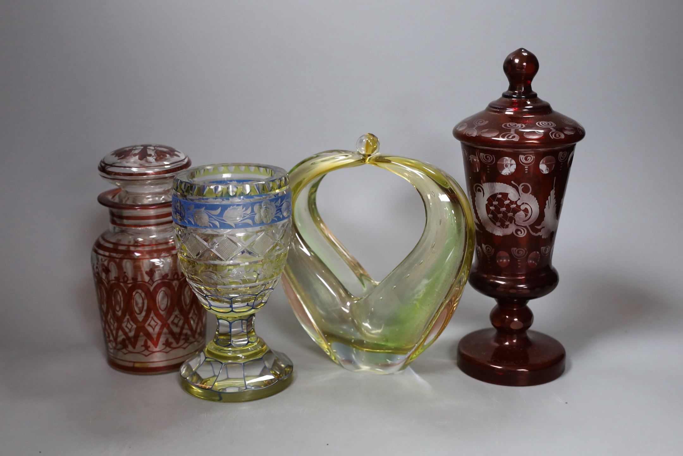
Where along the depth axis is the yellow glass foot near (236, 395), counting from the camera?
The estimated depth of the yellow glass foot near (236, 395) from the camera is 35.1 inches.
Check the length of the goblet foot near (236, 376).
The true length of the goblet foot near (236, 376), not its pixel size, is 3.3 inches.
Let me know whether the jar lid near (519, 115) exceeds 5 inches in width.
no
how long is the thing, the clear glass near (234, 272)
Taking its longest dimension, the clear glass near (234, 272) measures about 6.7 inches.
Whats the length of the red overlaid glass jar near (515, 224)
In the real world, the longest dimension of the red overlaid glass jar near (515, 224) is about 9.7 inches.
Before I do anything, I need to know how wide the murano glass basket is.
The estimated width of the murano glass basket is 5.3 inches.
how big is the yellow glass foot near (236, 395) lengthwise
Based on the photo, the length of the yellow glass foot near (236, 395) is estimated at 3.0 inches.
